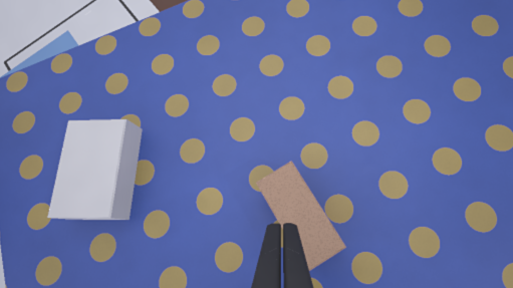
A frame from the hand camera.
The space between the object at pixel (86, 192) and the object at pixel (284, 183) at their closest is 8.2 cm.
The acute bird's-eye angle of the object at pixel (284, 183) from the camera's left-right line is 60 degrees.
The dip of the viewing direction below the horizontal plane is 71 degrees.
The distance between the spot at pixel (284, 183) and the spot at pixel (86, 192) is 11.4 cm.
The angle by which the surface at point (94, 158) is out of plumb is 90 degrees.
